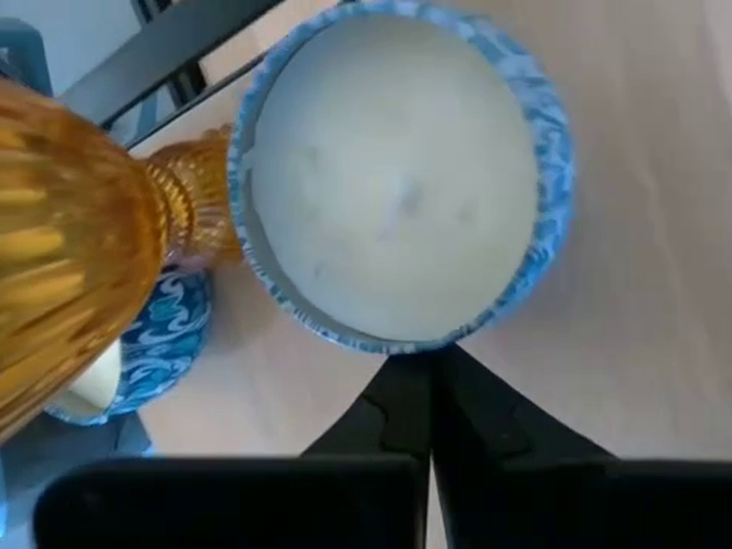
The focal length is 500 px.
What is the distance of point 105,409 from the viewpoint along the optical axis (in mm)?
133

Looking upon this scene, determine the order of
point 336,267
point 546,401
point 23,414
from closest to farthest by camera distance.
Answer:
point 23,414 → point 336,267 → point 546,401

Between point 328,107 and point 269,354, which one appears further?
point 269,354

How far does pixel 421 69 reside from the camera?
0.081 metres

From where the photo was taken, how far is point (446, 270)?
3.42 inches

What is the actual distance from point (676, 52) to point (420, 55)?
0.048 m

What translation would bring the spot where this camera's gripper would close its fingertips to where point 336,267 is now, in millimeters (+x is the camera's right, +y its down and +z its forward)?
(-20, -19, -15)

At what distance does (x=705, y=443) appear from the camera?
0.331ft

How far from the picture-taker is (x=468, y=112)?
0.265ft

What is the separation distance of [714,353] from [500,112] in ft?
0.217

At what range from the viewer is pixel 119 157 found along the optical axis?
0.291ft

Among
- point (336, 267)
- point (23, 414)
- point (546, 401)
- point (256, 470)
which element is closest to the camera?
point (256, 470)

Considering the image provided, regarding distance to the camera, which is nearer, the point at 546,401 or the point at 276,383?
the point at 546,401

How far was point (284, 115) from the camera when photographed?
0.092 meters

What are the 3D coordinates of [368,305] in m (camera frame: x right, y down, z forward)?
(0.001, 0.006, 0.092)

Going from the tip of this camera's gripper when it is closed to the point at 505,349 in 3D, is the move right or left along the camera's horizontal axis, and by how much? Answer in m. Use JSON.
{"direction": "right", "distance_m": 0.018}

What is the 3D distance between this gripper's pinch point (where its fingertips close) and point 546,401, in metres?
0.031

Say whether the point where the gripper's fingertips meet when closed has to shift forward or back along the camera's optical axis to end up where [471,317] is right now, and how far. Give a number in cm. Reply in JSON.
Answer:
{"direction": "back", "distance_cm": 2.4}

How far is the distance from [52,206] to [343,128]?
47 millimetres

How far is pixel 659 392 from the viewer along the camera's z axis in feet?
0.336

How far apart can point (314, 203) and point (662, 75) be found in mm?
69

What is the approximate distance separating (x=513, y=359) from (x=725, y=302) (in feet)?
0.145

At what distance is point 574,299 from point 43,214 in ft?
0.321

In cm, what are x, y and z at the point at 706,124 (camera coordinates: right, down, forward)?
(6.2, -2.7, 8.7)

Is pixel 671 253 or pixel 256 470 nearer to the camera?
pixel 256 470

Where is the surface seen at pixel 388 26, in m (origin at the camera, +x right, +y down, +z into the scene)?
(0.004, -0.041, 0.081)

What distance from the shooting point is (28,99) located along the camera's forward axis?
0.255 ft
